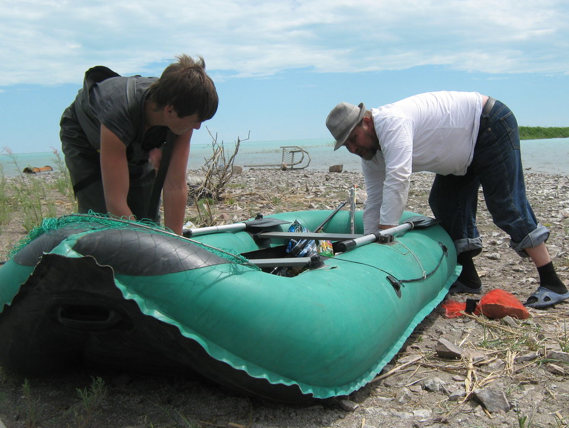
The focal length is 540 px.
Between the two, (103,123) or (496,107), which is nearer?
(103,123)

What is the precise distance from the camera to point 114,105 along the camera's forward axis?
2660mm

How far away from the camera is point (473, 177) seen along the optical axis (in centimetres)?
392

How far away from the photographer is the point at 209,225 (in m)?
6.00

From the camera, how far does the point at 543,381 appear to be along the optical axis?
2.53 meters

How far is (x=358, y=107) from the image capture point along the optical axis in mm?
3488

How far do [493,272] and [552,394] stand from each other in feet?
7.93

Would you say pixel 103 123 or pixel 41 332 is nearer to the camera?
pixel 41 332

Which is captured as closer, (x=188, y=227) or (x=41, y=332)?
(x=41, y=332)

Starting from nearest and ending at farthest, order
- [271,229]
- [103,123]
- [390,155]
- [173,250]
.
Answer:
[173,250]
[103,123]
[390,155]
[271,229]

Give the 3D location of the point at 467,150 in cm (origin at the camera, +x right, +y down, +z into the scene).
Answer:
(123, -43, 365)

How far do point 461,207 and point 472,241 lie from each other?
0.29 m

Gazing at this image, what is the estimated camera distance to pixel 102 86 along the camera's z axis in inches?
110

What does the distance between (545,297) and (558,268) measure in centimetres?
109

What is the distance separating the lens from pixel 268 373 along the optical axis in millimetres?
2083

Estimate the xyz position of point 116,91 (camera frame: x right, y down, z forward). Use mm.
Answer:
(-838, -611, 2706)

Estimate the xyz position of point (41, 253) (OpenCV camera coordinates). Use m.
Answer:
(-0.95, 0.16, 2.12)

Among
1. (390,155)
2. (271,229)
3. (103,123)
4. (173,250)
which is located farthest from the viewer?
(271,229)

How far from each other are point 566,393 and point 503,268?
250 centimetres

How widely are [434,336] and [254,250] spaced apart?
129 centimetres

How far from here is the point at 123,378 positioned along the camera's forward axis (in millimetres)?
2537

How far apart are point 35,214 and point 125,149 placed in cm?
341

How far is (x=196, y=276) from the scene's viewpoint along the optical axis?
2.07 m
